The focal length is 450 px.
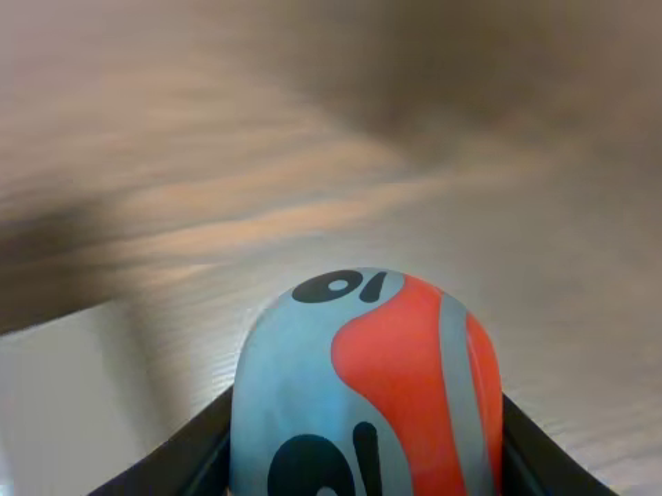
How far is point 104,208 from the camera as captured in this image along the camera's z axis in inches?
9.85

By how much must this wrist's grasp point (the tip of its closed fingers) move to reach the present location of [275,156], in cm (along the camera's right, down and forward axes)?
(-3.5, -8.2, 14.1)

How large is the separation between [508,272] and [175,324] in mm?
181

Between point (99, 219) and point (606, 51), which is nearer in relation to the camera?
point (606, 51)

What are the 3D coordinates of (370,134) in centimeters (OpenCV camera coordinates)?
(2.1, -5.8, 22.9)

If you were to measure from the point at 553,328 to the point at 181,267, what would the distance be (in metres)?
0.201

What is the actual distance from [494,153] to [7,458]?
258 mm

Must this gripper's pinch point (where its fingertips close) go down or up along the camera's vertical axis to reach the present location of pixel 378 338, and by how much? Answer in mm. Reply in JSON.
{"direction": "up", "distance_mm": 20}

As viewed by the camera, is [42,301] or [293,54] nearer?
[293,54]

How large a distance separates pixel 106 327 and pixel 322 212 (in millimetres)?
137

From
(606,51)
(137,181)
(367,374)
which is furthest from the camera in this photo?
(137,181)

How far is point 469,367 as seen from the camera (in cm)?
7.1

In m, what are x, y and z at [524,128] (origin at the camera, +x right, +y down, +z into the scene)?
(0.098, -0.060, 0.219)

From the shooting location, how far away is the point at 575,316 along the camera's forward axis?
22.4 cm

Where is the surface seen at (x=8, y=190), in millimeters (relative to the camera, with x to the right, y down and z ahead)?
(-176, -31, 256)

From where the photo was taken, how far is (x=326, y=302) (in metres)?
0.078

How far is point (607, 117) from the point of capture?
21.3cm

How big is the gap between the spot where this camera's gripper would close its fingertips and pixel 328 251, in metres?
0.146

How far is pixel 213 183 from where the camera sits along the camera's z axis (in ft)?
0.792

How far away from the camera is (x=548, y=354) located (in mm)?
228

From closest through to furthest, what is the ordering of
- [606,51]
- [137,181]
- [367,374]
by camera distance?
[367,374]
[606,51]
[137,181]

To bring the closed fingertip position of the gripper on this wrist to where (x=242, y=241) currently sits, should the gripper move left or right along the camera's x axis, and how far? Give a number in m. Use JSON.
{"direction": "left", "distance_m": 0.053}

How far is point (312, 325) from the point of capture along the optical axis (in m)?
0.074

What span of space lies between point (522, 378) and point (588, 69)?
0.162 metres

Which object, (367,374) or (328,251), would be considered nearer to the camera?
(367,374)

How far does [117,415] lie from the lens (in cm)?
25.9

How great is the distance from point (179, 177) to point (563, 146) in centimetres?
19.9
